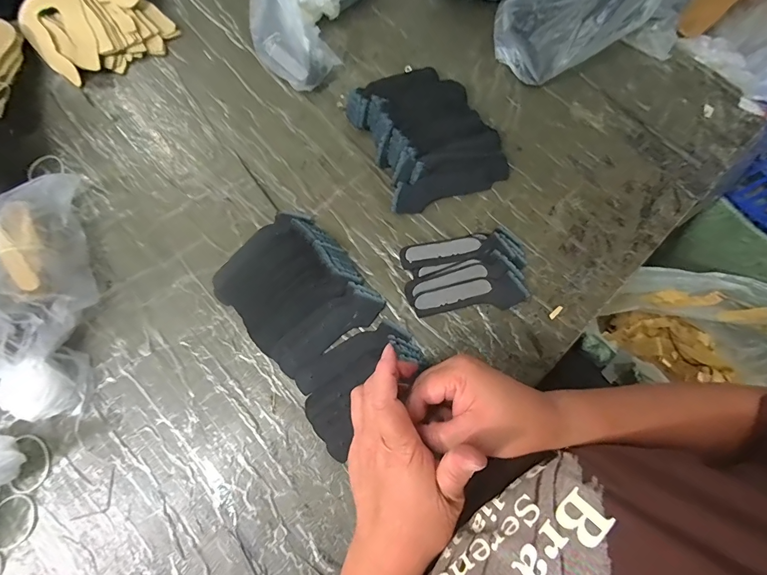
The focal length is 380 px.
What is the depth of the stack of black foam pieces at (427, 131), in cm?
46.1
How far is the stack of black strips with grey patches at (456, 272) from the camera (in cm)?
41.3
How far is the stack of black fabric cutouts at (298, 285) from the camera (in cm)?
40.2
